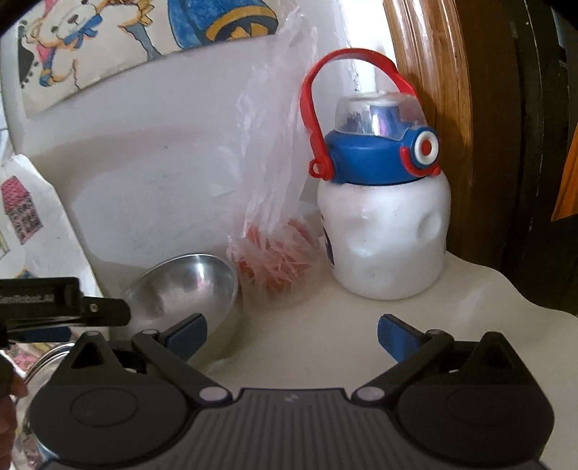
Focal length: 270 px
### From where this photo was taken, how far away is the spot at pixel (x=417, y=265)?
7.5 inches.

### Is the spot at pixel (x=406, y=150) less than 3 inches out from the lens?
No.

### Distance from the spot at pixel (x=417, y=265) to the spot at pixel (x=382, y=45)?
9.1 inches.

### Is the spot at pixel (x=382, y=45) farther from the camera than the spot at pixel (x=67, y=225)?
Yes.

